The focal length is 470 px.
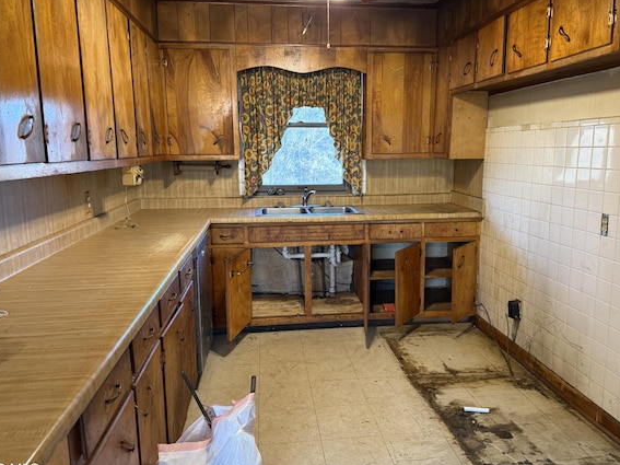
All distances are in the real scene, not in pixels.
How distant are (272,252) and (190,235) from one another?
53.6 inches

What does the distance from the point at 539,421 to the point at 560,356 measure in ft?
1.43

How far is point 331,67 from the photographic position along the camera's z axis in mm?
3607

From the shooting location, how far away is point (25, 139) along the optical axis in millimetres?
1465

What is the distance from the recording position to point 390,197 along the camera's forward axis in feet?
13.4

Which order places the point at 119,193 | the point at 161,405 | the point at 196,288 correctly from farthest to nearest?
the point at 119,193 > the point at 196,288 > the point at 161,405

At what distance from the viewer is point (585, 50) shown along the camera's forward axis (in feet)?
6.66

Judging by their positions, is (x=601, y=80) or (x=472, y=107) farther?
(x=472, y=107)

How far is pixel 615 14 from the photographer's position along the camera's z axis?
6.08ft

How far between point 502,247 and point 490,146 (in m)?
0.77

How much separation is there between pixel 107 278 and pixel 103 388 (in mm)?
695

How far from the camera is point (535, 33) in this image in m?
2.41

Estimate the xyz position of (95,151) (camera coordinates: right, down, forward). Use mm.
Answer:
(-927, -351, 2065)

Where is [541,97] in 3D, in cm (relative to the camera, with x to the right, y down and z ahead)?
(140, -81, 278)

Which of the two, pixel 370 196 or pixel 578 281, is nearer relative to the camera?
pixel 578 281

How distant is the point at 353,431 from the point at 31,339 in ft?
5.27

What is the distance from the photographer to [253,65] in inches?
139

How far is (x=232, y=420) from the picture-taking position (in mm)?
1631

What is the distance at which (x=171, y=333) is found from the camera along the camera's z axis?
6.75 ft

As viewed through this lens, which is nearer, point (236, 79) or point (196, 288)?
point (196, 288)

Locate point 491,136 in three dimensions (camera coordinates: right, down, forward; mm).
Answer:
(1343, -712, 3429)

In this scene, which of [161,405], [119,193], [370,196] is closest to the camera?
[161,405]

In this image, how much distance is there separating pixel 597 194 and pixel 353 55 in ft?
6.69
